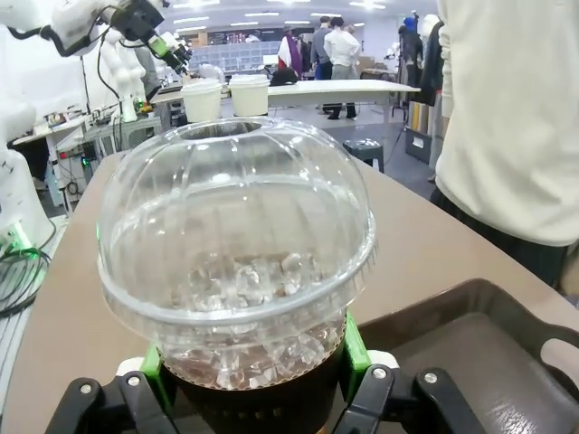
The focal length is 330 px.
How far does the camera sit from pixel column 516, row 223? 17.3 inches
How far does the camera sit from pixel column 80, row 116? 80.2 inches
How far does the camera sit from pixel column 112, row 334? 11.0 inches
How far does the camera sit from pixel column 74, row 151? 96.1 inches
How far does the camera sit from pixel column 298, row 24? 203.8 inches
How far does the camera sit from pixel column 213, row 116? 25.3 inches
